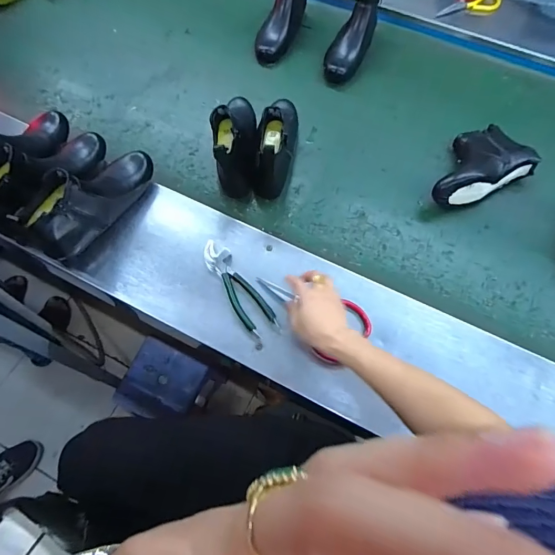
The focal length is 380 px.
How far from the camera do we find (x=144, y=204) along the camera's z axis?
2.398 ft

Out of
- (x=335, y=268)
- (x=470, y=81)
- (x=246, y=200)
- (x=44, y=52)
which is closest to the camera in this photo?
(x=335, y=268)

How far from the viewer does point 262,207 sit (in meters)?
0.76

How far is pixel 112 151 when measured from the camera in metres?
0.82

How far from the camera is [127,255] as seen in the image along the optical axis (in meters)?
0.71

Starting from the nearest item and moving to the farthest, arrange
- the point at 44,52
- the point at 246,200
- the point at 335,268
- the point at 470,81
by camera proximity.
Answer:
the point at 335,268
the point at 246,200
the point at 470,81
the point at 44,52

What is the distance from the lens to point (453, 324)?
2.044ft

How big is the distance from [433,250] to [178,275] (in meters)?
0.48

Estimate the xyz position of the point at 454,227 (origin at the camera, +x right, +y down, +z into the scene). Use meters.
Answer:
(0.351, -0.100, 0.744)

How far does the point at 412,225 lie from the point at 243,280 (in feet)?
1.17

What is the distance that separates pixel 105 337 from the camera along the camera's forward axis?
147.5cm

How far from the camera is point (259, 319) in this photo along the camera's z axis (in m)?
0.62

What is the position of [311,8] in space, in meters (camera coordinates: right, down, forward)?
(0.093, -0.736, 1.026)

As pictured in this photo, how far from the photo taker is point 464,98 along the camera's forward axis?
86.1 cm

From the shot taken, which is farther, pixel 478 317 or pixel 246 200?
pixel 246 200

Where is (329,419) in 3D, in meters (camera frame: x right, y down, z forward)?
(0.091, 0.248, 0.658)

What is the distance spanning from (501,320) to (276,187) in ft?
1.59

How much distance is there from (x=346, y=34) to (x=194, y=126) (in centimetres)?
42.7

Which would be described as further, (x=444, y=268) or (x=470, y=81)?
(x=470, y=81)

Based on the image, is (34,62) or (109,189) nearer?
(109,189)

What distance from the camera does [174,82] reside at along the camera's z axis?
0.89m

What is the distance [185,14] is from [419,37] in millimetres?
615

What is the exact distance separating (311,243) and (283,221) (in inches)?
3.03
